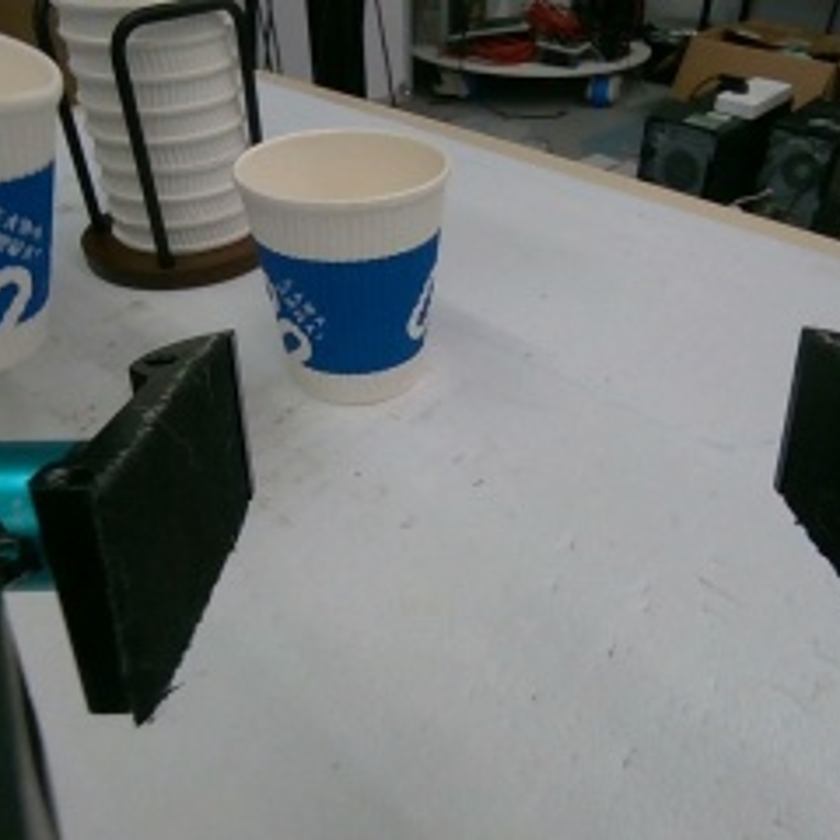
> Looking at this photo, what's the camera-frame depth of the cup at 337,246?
26.2 centimeters.
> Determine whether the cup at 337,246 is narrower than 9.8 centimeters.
Yes.
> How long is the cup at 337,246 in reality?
11.0 centimeters.
